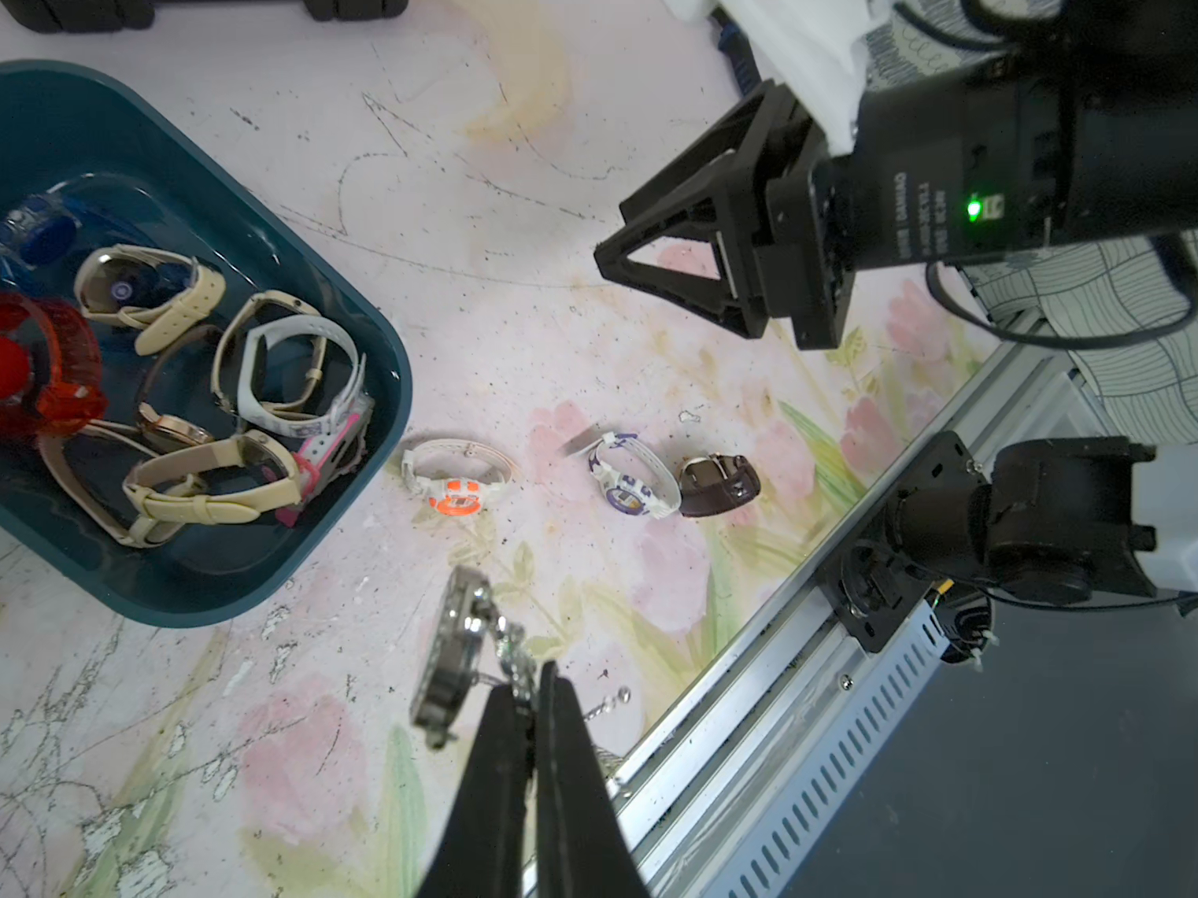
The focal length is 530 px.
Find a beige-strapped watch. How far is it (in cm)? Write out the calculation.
Pixel: (185, 309)
Endpoints: (91, 252), (194, 324)
Apparent size = sqrt((194 - 91)^2 + (324 - 252)^2) = 126 px
Physical size: about 6.2 cm
Distance from the camera = focal length * physical size / apparent size = 530 * 6.2 / 126 = 26.1 cm
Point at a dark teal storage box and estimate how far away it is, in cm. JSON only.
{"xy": [32, 112], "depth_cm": 25.6}
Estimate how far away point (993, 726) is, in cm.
42.2
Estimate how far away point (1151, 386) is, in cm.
51.5
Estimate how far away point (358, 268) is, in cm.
33.9
